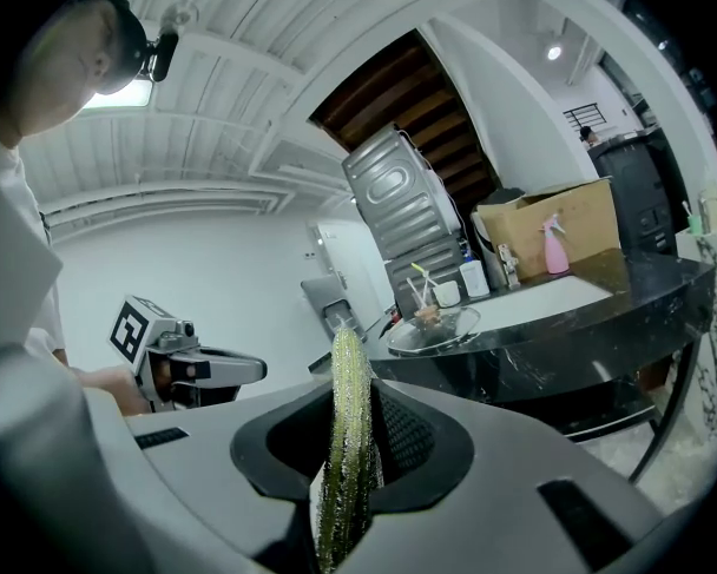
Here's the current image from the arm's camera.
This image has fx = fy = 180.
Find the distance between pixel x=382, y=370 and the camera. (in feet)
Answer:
1.6 feet
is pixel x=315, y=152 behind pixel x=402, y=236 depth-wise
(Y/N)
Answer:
Y
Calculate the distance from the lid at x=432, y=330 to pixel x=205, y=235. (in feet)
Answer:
7.7 feet
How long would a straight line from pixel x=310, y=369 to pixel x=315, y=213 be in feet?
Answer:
8.2 feet
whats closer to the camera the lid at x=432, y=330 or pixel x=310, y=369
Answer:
the lid at x=432, y=330
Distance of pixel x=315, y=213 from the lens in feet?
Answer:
9.8 feet
